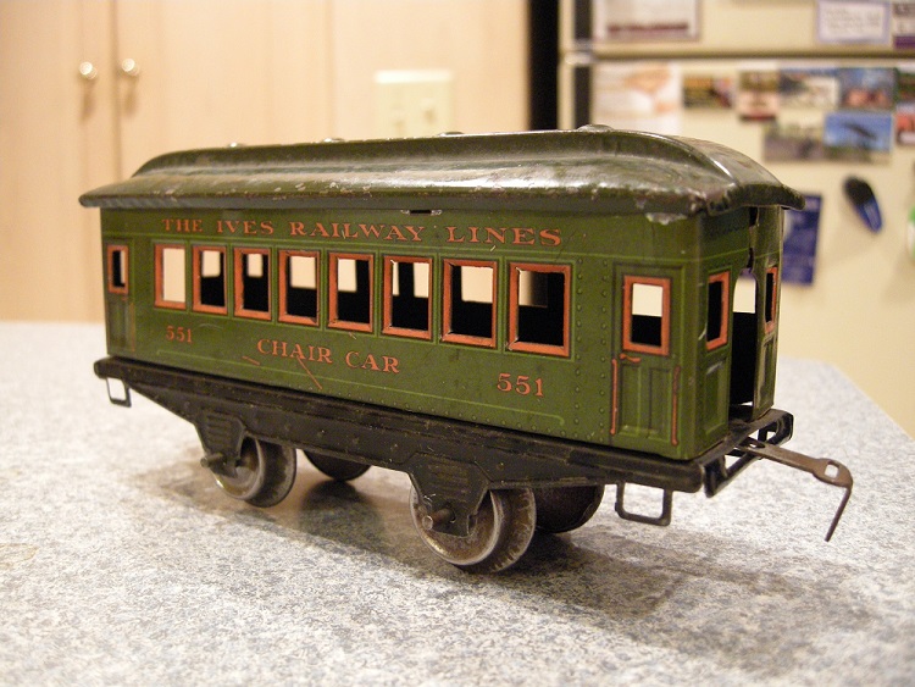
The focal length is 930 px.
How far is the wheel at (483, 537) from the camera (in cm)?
18.5
